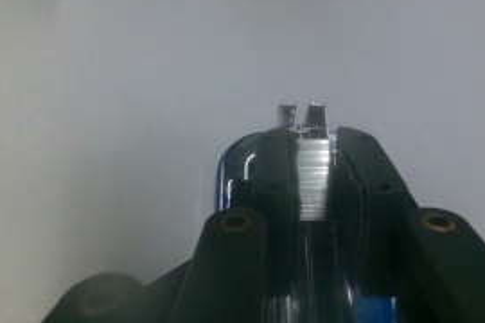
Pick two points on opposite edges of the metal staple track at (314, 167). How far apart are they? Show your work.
Real size ~ 2.0 cm
Endpoints: (314, 139), (314, 219)
Apparent size = 219 - 139 = 80 px
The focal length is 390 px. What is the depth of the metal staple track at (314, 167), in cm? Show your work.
Distance = focal length * real size / apparent size = 390 * 2.0 / 80 = 9.8 cm
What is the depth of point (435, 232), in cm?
6.8
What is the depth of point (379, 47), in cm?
18.5
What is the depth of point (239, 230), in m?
0.07
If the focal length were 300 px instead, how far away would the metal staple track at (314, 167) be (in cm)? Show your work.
Distance = focal length * real size / apparent size = 300 * 2.0 / 80 = 7.5 cm
